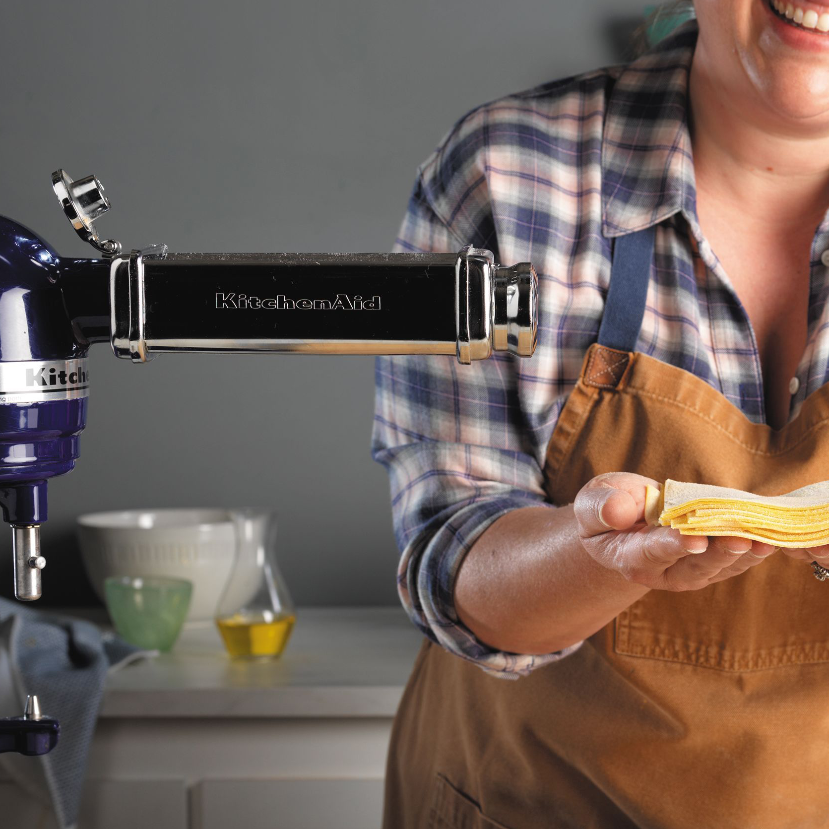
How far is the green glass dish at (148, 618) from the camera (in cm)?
198.7
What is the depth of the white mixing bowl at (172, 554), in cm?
208.6
